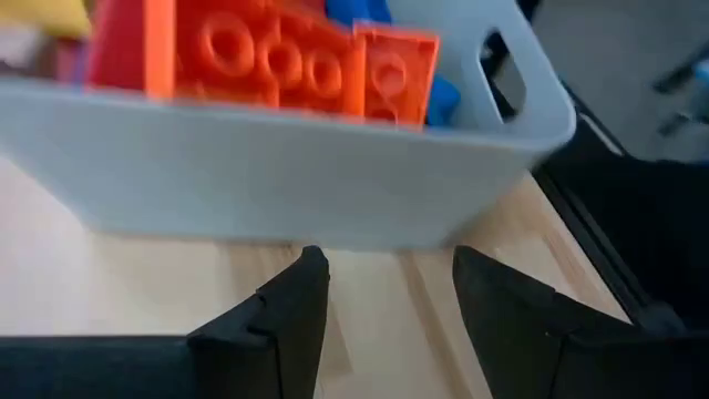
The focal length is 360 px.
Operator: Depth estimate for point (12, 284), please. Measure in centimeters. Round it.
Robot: 13 centimeters
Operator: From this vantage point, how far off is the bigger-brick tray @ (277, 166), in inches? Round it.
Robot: 4 inches
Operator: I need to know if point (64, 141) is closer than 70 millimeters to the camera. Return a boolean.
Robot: False
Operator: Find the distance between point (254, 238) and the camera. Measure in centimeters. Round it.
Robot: 15 centimeters
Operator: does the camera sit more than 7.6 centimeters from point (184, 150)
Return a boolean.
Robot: True
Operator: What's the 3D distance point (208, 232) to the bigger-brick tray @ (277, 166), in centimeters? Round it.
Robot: 6 centimeters
